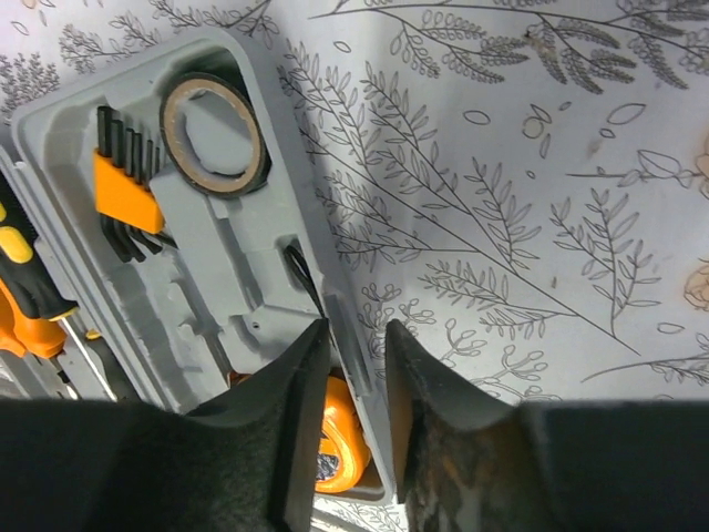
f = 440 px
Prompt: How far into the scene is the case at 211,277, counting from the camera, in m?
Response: Approximately 0.178m.

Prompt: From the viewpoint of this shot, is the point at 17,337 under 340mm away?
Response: Yes.

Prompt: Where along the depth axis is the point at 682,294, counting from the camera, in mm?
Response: 132mm or so.

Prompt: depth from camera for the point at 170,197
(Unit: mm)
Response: Around 165mm.

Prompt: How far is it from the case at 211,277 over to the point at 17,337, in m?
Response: About 0.153m.

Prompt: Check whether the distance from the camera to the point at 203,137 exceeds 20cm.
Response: No.

